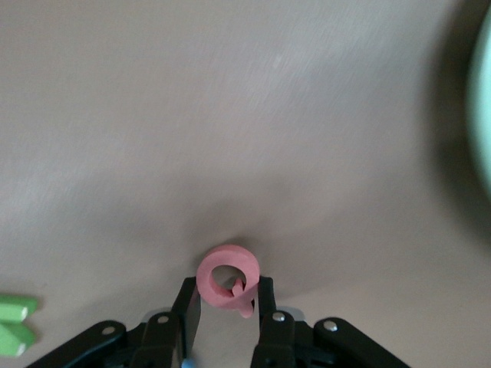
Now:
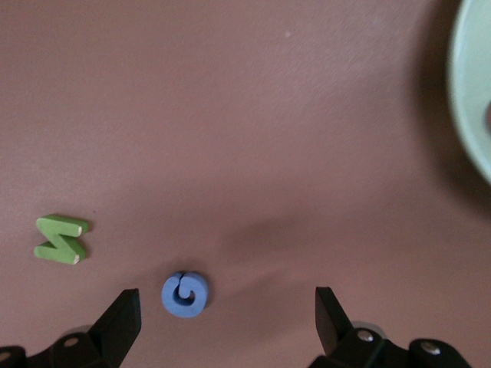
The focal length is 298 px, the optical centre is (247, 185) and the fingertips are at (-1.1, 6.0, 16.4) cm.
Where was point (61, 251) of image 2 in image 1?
[0, 342]
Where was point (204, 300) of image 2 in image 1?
out of view
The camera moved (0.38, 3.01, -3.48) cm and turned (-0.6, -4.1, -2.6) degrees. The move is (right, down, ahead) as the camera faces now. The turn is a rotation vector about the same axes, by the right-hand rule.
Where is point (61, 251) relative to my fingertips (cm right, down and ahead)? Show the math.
Same point in image 1: (0, 342)
Lens distortion: small
Corrected for the turn = (0, 342) rotated by (0.6, 4.1, 2.6) degrees = (29, 319)
Disparity in y = 319 - 251 = 68 px
Pixels from centre = 319 - 185 = 134 px
Depth = (focal length · move down - pixels from centre · move ahead) / disparity = (298 · 3.01 - 134 · (-3.48)) / 68 = (896.98 - (-466.32)) / 68 = 1363.3 / 68 = 20.0 cm
Right of the camera = (x - centre x) · depth / focal length = (61 - 247) · 20.0 / 298 = -12.5 cm
Down from the camera = (y - centre y) · depth / focal length = (251 - 185) · 20.0 / 298 = 4.4 cm
Offset = (right, down, depth) - fingertips = (-12.5, 4.4, 20.0) - (-1.1, 6.0, 16.4) = (-11.4, -1.6, 3.6) cm
Between the fingers? no
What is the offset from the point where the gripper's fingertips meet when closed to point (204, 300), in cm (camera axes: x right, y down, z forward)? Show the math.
Same point in image 1: out of view, so can't triangulate
Depth by eye ≈ 20.1 cm
Right of the camera = (x - centre x) · depth / focal length = (204 - 247) · 20.1 / 298 = -2.9 cm
Down from the camera = (y - centre y) · depth / focal length = (300 - 185) · 20.1 / 298 = 7.8 cm
Offset = (right, down, depth) - fingertips = (-2.9, 7.8, 20.1) - (-1.1, 6.0, 16.4) = (-1.8, 1.8, 3.7) cm
Between the fingers? no
